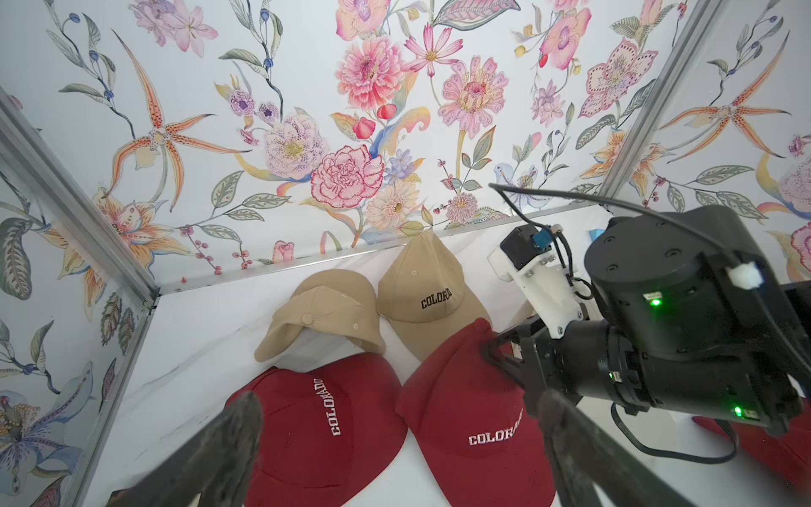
finger-to-tan cap at x=429, y=305 gap: 406 mm
